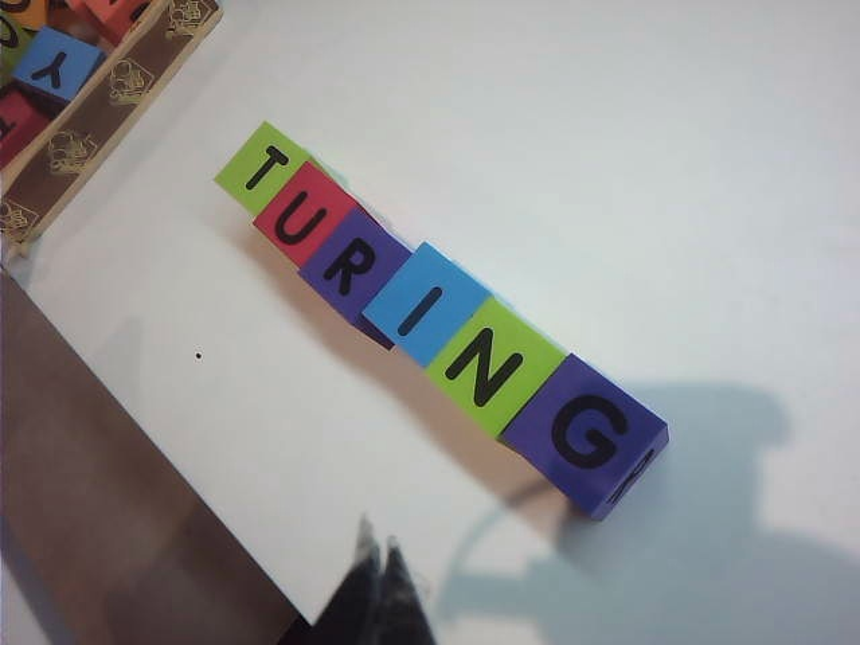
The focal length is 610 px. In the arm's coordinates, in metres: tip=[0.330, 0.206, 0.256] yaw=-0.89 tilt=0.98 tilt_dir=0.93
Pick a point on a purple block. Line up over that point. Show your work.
Purple block: pixel (583, 430)
Where the gripper would land: (580, 569)
Offset right in the image ≈ 0.012 m
Offset up in the image ≈ 0.055 m
Image right, in the arm's axes = (cos(yaw), sin(yaw)) = (cos(-0.89), sin(-0.89)) = (0.629, -0.777)
Image up, in the arm's axes = (-sin(yaw), cos(yaw)) = (0.777, 0.629)
Move = offset right * image right + offset up * image up = 0.012 * (0.629, -0.777) + 0.055 * (0.777, 0.629) = (0.050, 0.025) m
Goal = tip + move = (0.330, 0.206) + (0.050, 0.025) = (0.380, 0.231) m
Distance to move = sqrt(0.050^2 + 0.025^2) = 0.056 m
Lined up before the move (within 0.02 m)? 0.056 >= 0.02, so no
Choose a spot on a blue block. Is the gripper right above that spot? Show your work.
Blue block: pixel (432, 296)
Where the gripper would land: (580, 569)
Offset right in the image ≈ -0.059 m
Offset up in the image ≈ 0.126 m
Image right, in the arm's axes = (cos(yaw), sin(yaw)) = (cos(-0.89), sin(-0.89)) = (0.629, -0.777)
Image up, in the arm's axes = (-sin(yaw), cos(yaw)) = (0.777, 0.629)
Move = offset right * image right + offset up * image up = -0.059 * (0.629, -0.777) + 0.126 * (0.777, 0.629) = (0.061, 0.125) m
Goal = tip + move = (0.330, 0.206) + (0.061, 0.125) = (0.391, 0.331) m
Distance to move = sqrt(0.061^2 + 0.125^2) = 0.139 m
Lined up (within 0.02 m)? 0.139 >= 0.02, so no
